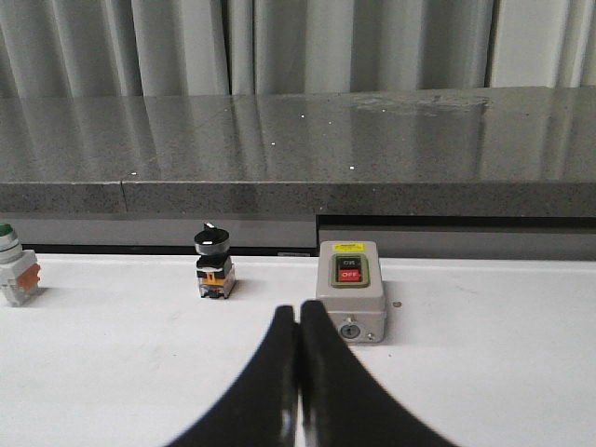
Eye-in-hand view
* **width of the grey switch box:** 2 in
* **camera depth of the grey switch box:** 15 in
